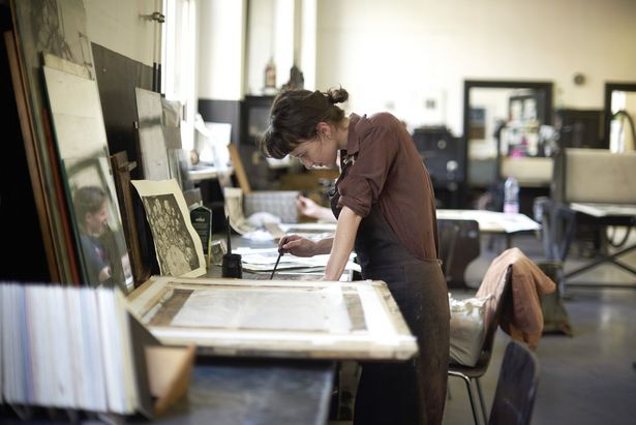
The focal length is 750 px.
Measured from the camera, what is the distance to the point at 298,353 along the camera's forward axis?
4.99 feet

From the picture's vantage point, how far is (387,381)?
2453 millimetres

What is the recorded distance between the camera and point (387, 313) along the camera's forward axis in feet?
5.91

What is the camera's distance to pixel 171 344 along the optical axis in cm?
156

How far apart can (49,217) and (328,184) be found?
5581 mm

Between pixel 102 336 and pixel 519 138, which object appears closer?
pixel 102 336

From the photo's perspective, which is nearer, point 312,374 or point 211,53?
point 312,374

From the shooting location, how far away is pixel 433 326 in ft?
8.41

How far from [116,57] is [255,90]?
4563mm

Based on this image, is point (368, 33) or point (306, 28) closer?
point (306, 28)

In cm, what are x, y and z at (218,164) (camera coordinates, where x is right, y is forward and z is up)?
(-70, 530, 34)

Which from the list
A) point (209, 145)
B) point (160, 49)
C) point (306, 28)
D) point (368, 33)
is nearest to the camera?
point (160, 49)

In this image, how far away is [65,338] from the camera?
1258mm

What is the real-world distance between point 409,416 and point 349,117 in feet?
3.32

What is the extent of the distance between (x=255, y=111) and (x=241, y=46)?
64 centimetres

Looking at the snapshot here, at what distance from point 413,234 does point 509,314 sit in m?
0.94

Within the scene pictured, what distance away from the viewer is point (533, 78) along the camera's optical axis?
12.1 m

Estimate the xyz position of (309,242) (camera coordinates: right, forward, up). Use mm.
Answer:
(-32, 2879, -115)

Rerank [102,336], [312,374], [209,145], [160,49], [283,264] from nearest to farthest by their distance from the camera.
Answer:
[102,336] < [312,374] < [283,264] < [160,49] < [209,145]

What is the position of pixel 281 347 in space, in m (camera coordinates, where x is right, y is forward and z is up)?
(-0.07, 1.53, -0.28)

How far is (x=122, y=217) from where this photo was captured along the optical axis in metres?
2.33

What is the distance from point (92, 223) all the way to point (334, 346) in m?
0.72

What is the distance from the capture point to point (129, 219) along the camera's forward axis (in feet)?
7.81
